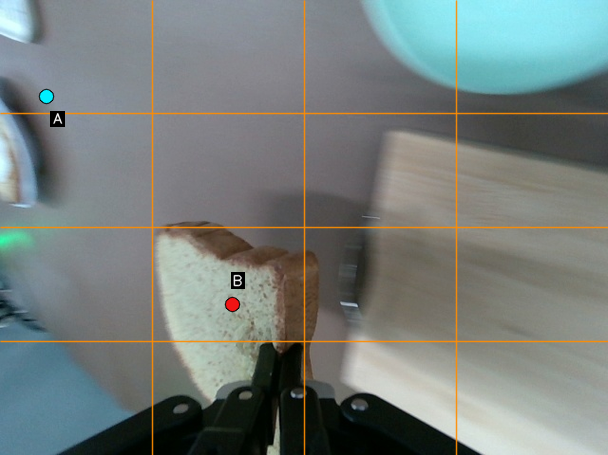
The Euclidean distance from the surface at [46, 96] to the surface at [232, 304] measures 538 mm.
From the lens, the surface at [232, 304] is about 172 mm away.
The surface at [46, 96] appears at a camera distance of 523 mm.
